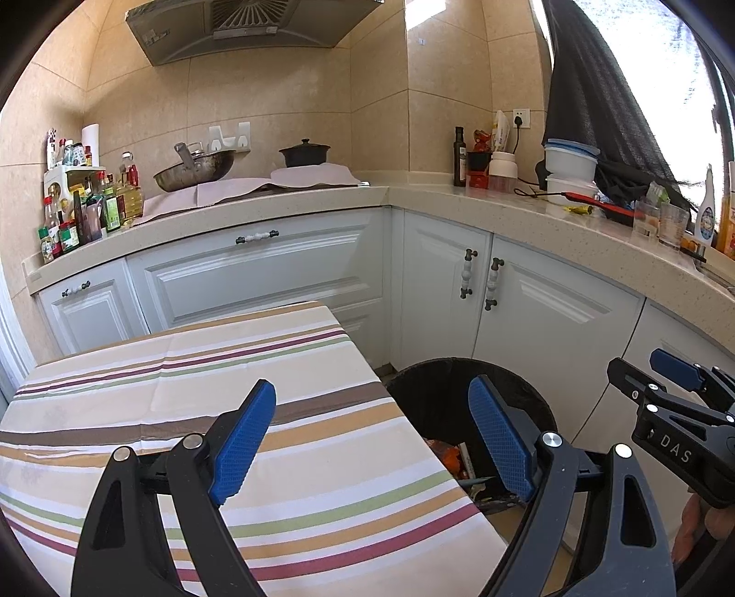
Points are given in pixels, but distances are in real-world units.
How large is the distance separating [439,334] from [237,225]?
0.630 m

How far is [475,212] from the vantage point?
1.731 ft

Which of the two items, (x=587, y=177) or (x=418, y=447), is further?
(x=587, y=177)

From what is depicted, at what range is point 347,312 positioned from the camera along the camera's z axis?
0.944 m

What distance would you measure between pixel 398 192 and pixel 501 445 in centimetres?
77.3

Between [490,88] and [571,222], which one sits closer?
[571,222]

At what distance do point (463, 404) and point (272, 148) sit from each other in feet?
4.008

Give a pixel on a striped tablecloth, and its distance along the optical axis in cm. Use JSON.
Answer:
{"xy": [184, 368], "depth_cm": 33.4}

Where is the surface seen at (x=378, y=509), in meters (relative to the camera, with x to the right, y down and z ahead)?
(0.006, 0.160, 0.183)

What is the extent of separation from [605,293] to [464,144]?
782mm

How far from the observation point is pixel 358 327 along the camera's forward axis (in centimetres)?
99.2

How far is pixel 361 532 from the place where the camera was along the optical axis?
16.4 centimetres

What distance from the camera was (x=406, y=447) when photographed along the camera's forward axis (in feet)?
0.788

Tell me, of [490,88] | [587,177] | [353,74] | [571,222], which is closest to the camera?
[571,222]

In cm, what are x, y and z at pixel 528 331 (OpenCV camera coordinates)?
(31.8, 4.7, 50.5)

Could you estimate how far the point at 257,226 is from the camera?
0.681 meters

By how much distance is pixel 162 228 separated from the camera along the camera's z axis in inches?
21.42

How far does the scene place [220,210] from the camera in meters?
0.606
